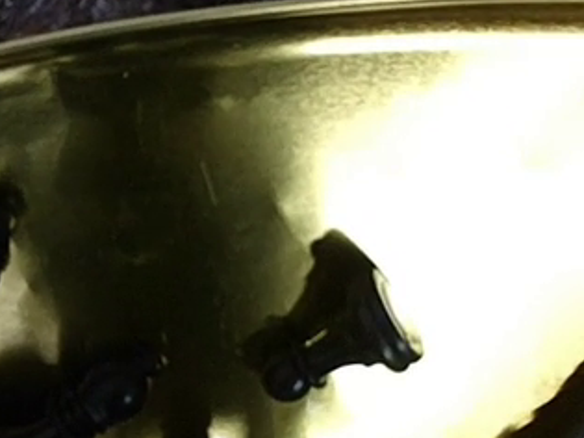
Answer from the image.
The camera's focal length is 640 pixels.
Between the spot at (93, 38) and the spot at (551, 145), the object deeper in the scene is the spot at (551, 145).
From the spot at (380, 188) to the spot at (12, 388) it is 0.066 m.
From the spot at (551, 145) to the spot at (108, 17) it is 0.069 m.
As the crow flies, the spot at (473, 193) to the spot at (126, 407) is 0.061 m.
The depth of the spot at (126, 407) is 0.090 m.
